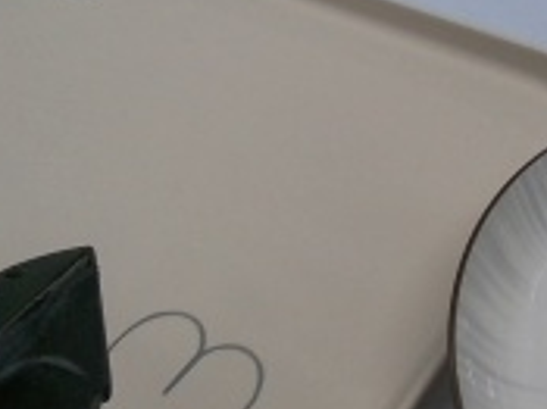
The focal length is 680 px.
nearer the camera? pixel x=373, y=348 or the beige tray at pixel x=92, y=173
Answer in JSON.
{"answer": "pixel x=373, y=348"}
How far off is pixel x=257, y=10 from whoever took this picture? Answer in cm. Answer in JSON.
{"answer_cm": 32}
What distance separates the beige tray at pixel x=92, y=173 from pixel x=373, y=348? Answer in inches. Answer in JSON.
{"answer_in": 5}
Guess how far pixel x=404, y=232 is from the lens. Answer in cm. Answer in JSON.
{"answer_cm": 22}
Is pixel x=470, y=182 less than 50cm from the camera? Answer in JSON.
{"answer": true}
